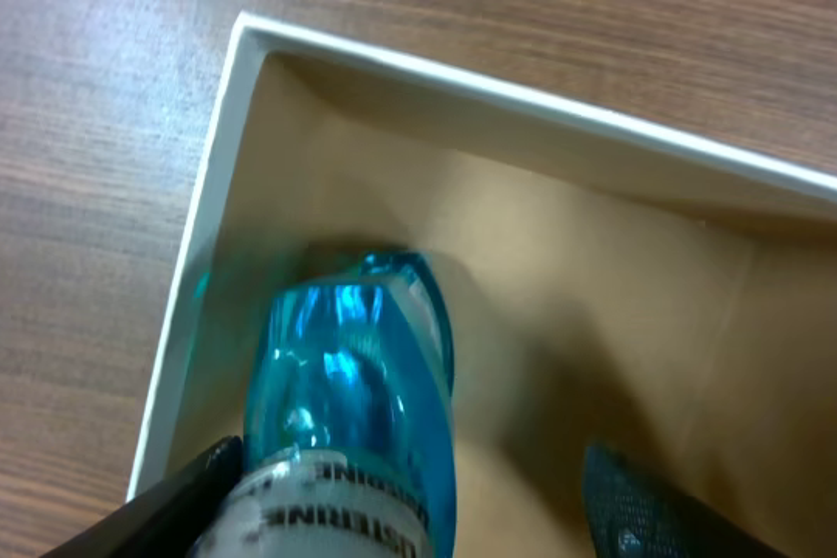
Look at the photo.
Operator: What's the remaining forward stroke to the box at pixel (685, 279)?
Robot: 12.2 cm
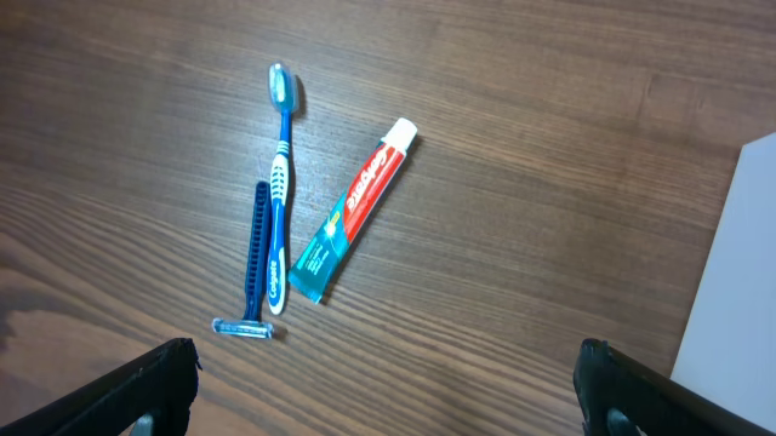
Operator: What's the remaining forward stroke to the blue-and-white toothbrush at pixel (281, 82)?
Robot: 24.0 cm
